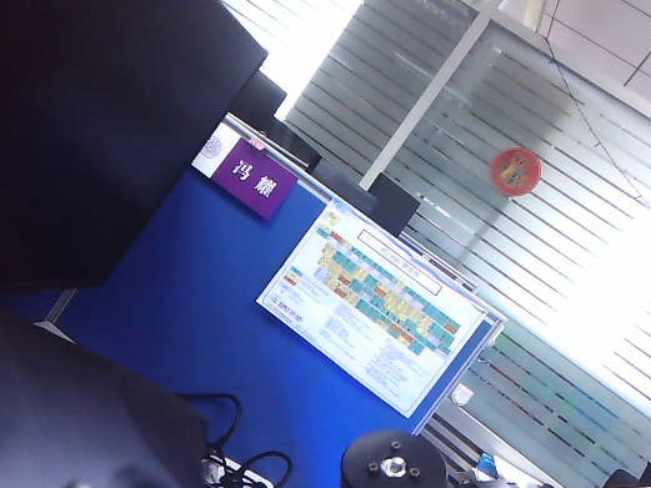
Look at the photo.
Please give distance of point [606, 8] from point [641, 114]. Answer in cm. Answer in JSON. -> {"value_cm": 100.8}
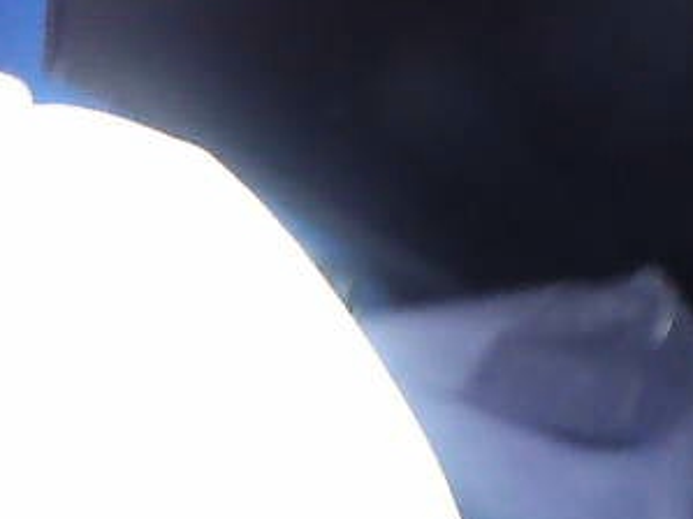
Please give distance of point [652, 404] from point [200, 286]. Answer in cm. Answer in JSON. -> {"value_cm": 30.4}
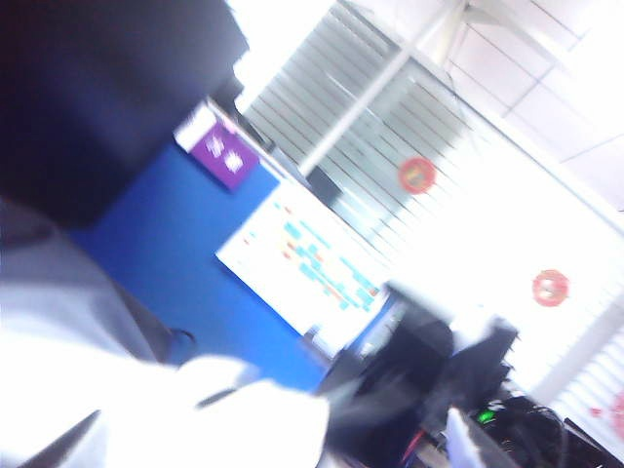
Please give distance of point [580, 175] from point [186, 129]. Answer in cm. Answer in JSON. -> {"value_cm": 277.3}
